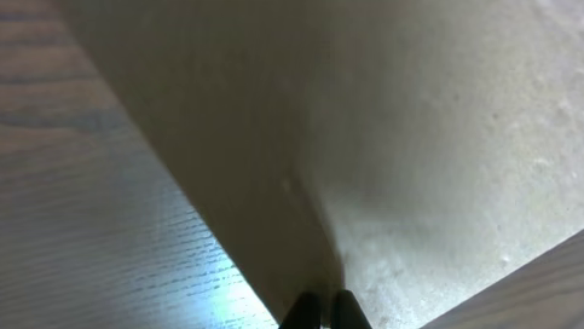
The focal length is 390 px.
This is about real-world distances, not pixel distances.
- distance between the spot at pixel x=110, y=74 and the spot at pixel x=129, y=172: 4.4 centimeters.
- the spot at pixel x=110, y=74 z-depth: 17.2 centimeters.
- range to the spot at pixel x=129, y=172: 18.7 centimeters.
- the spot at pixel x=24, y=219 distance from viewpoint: 18.4 centimeters.
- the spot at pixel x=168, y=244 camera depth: 19.8 centimeters.
